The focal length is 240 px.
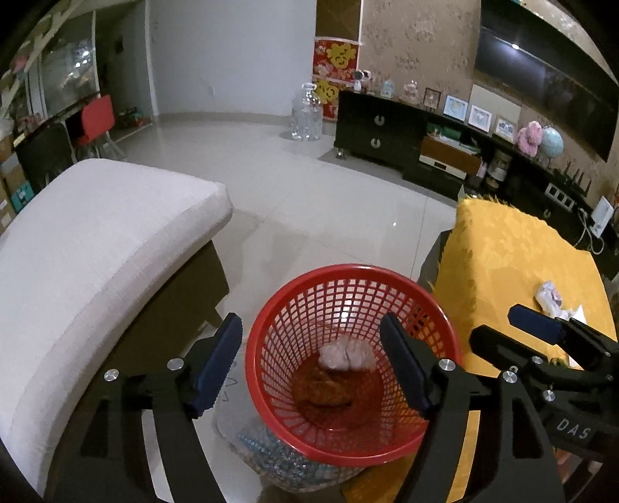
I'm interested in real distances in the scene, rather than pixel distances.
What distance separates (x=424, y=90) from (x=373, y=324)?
1270 mm

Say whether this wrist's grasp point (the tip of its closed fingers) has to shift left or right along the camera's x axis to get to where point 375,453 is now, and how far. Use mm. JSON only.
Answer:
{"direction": "right", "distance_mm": 53}

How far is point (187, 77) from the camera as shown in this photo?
1843mm

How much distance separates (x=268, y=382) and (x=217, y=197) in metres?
0.287

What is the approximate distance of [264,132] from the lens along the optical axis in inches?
66.96

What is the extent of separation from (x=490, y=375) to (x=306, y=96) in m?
1.745

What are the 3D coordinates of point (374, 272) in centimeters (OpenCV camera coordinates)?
(7.3, 1.7, 26.3)

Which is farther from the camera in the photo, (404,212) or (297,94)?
(297,94)

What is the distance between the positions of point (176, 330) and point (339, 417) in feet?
1.087

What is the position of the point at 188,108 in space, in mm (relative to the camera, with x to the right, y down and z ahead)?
(-1420, -1749, 2158)

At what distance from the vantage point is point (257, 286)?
73.0 centimetres

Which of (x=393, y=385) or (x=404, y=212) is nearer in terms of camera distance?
(x=393, y=385)

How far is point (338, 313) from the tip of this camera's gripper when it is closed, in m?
0.191

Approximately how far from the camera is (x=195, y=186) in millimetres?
356

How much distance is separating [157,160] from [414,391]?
1.996 m

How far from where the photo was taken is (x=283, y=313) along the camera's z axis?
0.842 feet

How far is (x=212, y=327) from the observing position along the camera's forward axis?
0.622 metres

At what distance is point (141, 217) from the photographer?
28.9 centimetres

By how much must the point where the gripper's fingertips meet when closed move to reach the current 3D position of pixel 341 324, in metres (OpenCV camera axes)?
(0.045, 0.060, 0.199)

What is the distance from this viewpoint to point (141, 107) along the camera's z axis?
2373mm

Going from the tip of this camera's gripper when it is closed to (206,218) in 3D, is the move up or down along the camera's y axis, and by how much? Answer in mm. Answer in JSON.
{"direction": "up", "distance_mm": 95}

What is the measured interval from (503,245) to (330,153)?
1291mm

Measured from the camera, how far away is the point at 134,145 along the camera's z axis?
1.823 meters

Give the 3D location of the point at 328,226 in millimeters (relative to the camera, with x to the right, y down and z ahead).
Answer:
(75, -119, 931)

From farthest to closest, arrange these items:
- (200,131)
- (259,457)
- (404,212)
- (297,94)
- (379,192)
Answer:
(200,131), (297,94), (379,192), (404,212), (259,457)

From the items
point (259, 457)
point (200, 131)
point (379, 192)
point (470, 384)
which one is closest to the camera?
point (470, 384)

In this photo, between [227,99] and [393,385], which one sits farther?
[227,99]
